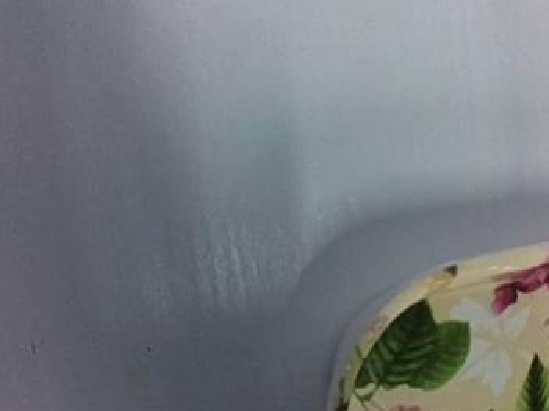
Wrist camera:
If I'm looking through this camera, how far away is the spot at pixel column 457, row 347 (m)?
0.094

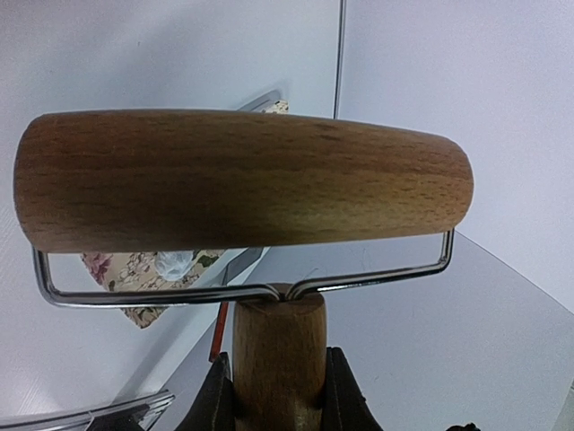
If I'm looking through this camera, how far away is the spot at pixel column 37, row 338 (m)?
0.211

